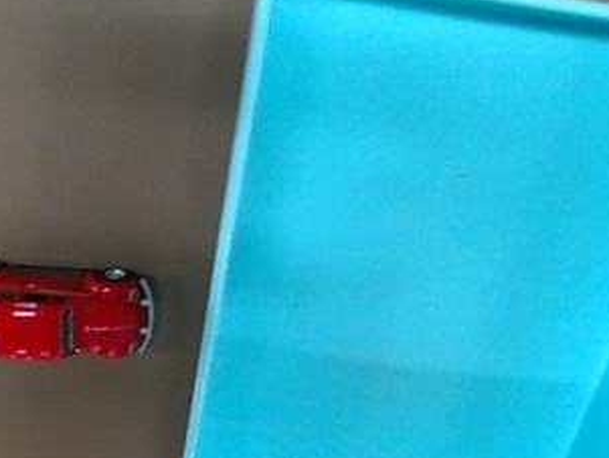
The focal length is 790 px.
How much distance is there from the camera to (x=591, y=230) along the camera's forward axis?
1.421 ft

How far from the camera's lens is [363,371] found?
45.1 centimetres

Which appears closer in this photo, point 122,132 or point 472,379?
point 122,132

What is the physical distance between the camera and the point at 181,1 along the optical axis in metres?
0.376

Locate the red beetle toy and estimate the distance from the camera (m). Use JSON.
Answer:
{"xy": [47, 311], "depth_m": 0.381}

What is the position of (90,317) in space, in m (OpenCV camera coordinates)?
(-0.111, 0.045, 0.395)

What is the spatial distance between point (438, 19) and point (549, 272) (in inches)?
5.78

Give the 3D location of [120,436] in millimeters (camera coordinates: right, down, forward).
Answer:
(-110, 124, 452)

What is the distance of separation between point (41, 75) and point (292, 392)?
0.220 metres

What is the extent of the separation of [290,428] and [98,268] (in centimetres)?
14.8

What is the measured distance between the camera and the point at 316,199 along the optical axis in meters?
0.414

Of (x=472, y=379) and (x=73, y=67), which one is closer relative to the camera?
(x=73, y=67)

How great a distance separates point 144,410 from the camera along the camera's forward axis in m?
0.448

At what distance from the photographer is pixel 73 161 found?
1.298 ft

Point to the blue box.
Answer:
[207, 408]

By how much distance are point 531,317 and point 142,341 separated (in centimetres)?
21.3

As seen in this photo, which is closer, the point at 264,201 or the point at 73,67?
the point at 73,67

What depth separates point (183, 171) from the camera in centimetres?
40.3

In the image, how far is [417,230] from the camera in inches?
16.73
